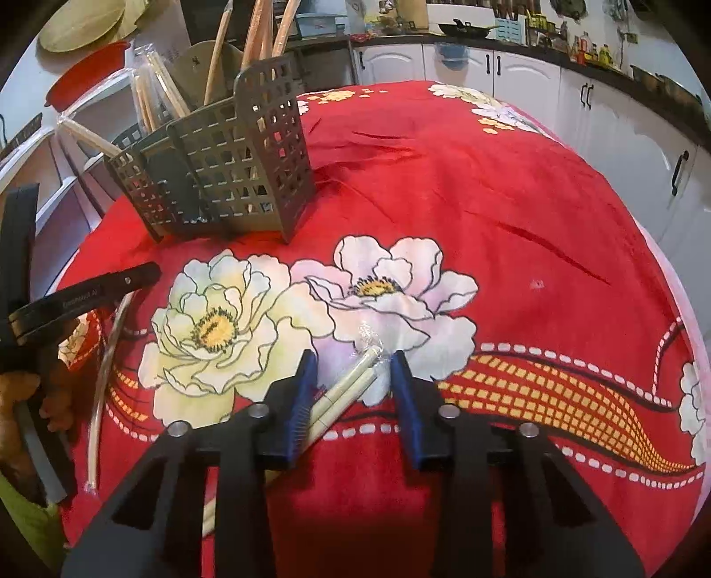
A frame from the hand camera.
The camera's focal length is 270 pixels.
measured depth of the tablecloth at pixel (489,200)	6.7 in.
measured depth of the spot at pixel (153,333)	5.7 in.
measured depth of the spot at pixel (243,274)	6.6 in.
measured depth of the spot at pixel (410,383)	3.7 in.
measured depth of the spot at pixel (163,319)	5.9 in.
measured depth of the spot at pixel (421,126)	10.5 in.
